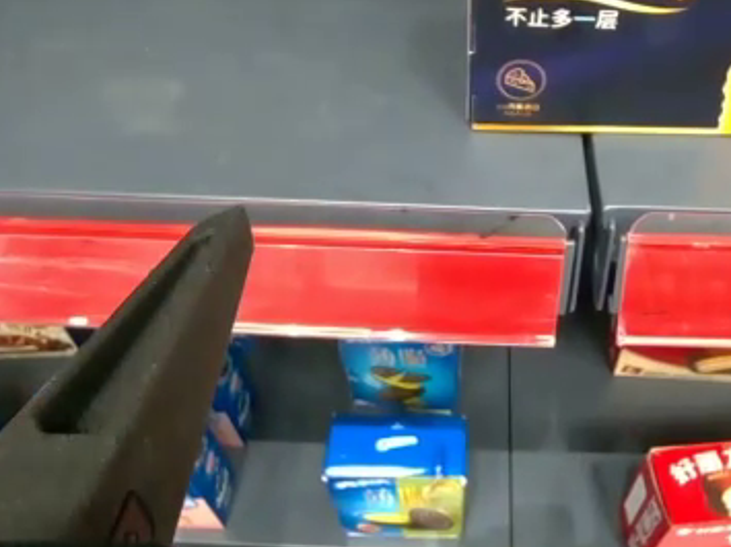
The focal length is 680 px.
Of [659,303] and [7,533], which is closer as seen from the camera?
[7,533]

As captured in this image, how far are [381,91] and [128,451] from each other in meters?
0.205

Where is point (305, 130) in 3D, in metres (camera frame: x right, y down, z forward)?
(-0.021, -0.053, 0.255)

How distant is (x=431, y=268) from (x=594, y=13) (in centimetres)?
9.7

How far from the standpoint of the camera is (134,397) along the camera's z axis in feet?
0.290

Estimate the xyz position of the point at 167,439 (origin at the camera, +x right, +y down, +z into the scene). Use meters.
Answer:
(-0.026, 0.022, 0.095)

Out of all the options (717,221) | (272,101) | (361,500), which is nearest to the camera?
(717,221)

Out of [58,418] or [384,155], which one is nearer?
[58,418]

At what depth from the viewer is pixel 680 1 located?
0.195 metres

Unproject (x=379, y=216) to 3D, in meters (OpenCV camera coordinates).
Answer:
(0.005, -0.019, 0.228)

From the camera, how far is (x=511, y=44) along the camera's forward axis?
0.710 ft

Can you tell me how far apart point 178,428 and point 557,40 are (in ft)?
0.569

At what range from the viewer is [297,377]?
63.3cm

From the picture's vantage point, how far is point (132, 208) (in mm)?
242

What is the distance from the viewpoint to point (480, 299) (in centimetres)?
22.8

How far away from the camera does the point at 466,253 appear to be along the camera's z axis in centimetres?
22.0

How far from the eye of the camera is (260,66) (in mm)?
281

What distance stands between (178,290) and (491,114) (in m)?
0.164

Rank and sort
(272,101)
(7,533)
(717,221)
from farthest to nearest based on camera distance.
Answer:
(272,101) > (717,221) > (7,533)

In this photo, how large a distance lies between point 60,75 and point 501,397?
44.2cm

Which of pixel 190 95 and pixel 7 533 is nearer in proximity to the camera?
pixel 7 533

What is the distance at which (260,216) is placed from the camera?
0.235 metres

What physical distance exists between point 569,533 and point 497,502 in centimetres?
6.2
